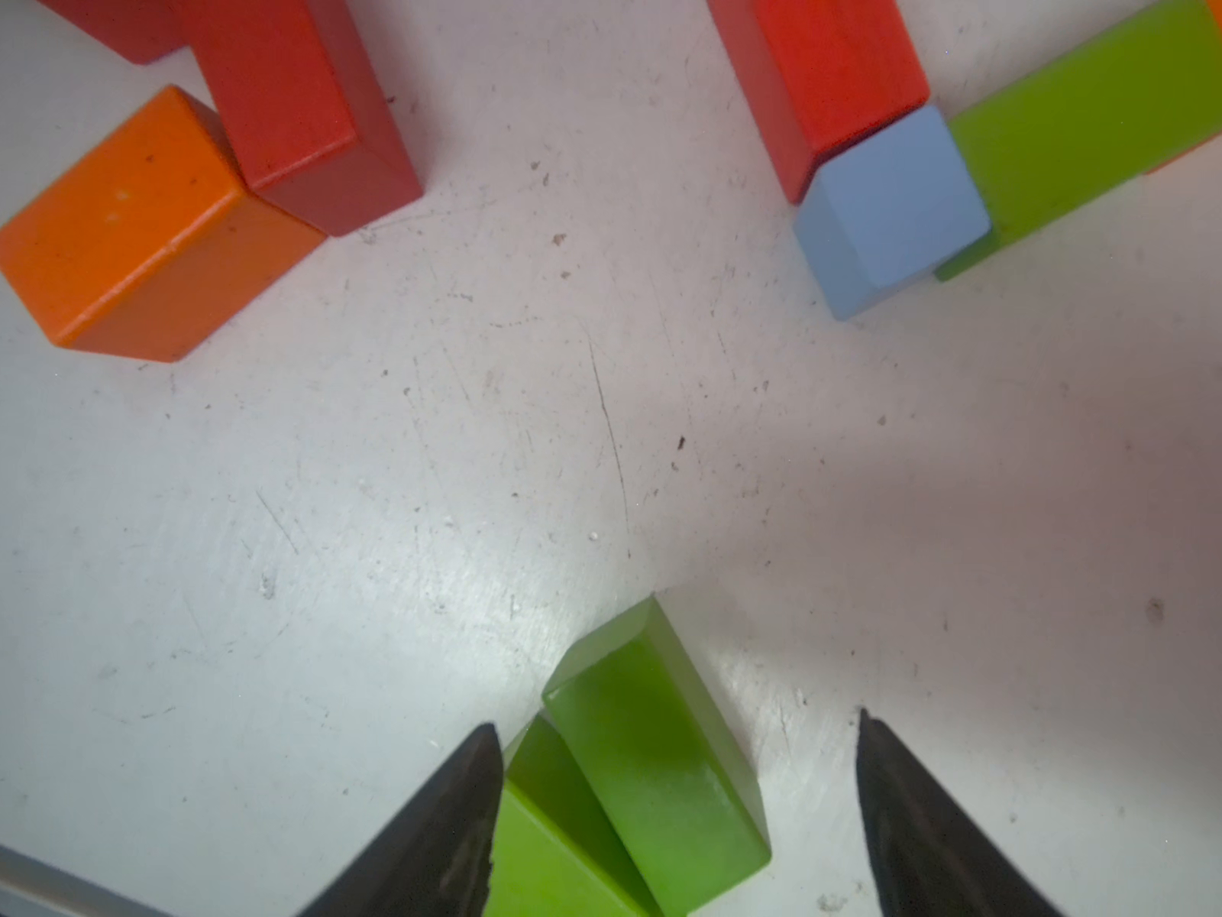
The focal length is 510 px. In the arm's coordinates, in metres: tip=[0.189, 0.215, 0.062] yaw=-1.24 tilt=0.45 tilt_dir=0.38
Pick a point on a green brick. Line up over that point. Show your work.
Green brick: pixel (658, 762)
Spot straight below the gripper: (693, 660)
Gap right in the image ≈ -0.008 m
Gap up in the image ≈ -0.018 m
Image right, in the arm's axes = (cos(yaw), sin(yaw)) = (cos(-1.24), sin(-1.24)) = (0.325, -0.946)
Image up, in the arm's axes = (-sin(yaw), cos(yaw)) = (0.946, 0.325)
Move = gap right × image right + gap up × image up = -0.008 × (0.325, -0.946) + (-0.018) × (0.946, 0.325) = (-0.020, 0.002) m
Target = tip + move = (0.189, 0.215) + (-0.020, 0.002) = (0.169, 0.217) m
Length of the move = √((-0.020)² + 0.002²) = 0.02010 m
Lined up to begin with (within 0.02 m)? 0.02010 ≥ 0.02, so no
